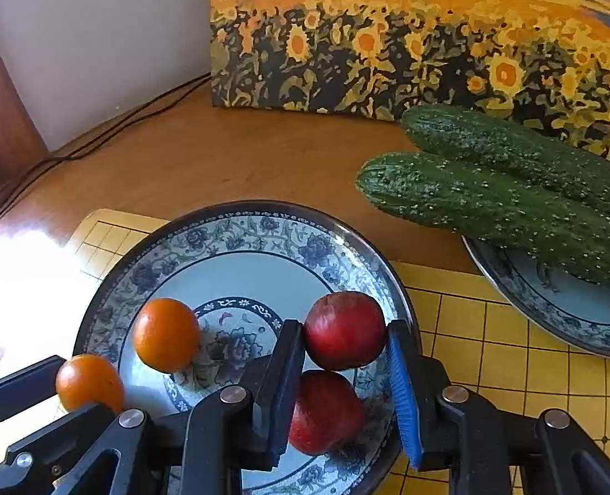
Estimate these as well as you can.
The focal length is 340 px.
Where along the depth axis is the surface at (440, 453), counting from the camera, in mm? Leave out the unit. 62
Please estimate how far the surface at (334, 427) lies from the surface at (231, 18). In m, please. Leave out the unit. 0.332
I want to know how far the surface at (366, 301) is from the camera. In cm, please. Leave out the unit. 11.4
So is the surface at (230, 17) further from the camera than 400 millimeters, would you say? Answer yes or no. no
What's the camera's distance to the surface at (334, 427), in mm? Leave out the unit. 104
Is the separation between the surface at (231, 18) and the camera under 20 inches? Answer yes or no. yes
